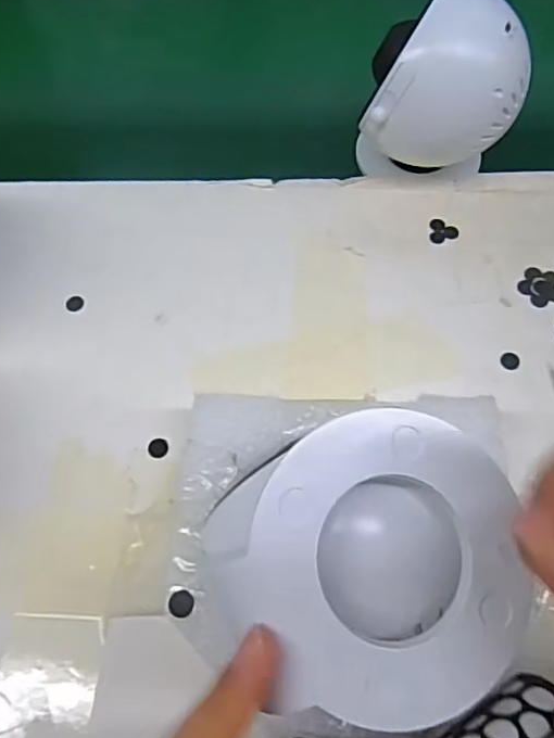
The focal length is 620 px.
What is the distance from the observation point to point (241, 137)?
1.248 meters

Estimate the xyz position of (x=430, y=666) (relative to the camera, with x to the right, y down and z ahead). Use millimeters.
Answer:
(44, 83, 189)

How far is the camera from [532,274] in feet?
1.227

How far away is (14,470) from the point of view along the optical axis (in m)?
0.334

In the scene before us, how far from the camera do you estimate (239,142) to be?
4.119ft

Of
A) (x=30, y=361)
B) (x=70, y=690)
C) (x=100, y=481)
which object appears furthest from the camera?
(x=30, y=361)

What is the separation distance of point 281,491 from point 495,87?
0.859 ft

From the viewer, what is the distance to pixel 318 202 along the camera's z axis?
0.396 metres

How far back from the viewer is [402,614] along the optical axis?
0.657 ft

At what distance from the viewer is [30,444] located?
1.115 ft

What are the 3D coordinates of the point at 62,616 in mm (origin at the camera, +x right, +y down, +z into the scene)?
(-99, 112, 305)

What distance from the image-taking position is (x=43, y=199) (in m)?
0.397

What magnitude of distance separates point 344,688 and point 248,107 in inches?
47.45

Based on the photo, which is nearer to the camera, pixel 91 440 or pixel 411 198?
pixel 91 440

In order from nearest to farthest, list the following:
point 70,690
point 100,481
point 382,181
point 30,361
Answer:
1. point 70,690
2. point 100,481
3. point 30,361
4. point 382,181

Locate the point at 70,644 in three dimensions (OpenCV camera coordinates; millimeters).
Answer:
(-93, 121, 298)

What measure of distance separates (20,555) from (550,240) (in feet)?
1.150

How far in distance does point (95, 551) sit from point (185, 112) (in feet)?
3.621

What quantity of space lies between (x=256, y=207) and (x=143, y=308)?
0.099 m

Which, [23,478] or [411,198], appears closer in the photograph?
[23,478]

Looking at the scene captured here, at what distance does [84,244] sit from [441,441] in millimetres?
275

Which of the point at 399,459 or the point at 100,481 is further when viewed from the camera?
the point at 100,481

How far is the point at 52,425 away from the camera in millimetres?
344
